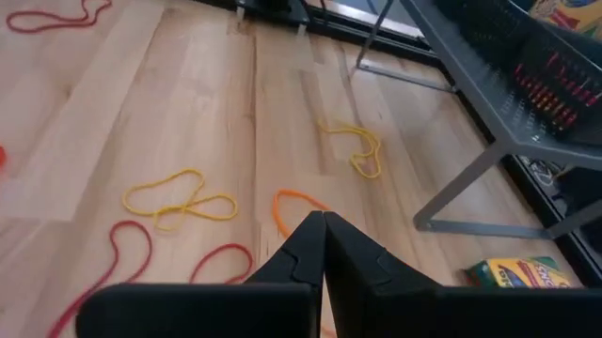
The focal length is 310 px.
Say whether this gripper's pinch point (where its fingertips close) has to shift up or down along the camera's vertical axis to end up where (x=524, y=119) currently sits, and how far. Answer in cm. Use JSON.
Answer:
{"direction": "up", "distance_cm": 6.2}

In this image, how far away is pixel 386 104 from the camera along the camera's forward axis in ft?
1.552

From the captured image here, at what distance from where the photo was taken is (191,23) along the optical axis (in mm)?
447

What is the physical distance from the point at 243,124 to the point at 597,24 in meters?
0.371

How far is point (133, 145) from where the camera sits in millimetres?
282

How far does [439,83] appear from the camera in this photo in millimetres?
584

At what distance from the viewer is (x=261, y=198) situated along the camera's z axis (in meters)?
0.290

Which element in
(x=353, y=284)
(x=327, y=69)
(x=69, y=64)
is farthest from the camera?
(x=327, y=69)

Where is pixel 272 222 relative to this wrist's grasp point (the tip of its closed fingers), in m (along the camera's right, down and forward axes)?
(-0.034, 0.028, 0.168)

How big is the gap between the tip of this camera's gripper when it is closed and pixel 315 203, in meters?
0.197

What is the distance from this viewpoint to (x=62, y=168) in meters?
0.247

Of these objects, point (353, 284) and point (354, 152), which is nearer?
point (353, 284)

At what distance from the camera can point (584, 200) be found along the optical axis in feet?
1.256

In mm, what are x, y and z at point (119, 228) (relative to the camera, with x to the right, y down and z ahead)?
(-136, 44, 232)

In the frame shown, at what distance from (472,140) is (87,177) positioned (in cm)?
51.6

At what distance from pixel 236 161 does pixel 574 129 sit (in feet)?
0.945

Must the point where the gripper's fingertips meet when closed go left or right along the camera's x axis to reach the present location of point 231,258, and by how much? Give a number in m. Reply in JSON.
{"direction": "left", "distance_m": 0.063}

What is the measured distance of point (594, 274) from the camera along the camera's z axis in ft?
1.141

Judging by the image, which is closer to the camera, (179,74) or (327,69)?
(179,74)

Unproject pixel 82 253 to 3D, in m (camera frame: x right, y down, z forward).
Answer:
(-0.152, 0.059, 0.213)

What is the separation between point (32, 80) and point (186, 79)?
0.476ft

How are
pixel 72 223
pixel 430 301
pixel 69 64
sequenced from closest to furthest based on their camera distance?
1. pixel 430 301
2. pixel 72 223
3. pixel 69 64

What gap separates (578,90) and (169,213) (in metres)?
0.335

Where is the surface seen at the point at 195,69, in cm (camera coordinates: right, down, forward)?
(-12.9, -12.8, 38.2)

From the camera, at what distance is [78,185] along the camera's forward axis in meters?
0.243

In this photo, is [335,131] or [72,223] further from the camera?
[335,131]

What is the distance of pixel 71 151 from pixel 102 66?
0.127 meters
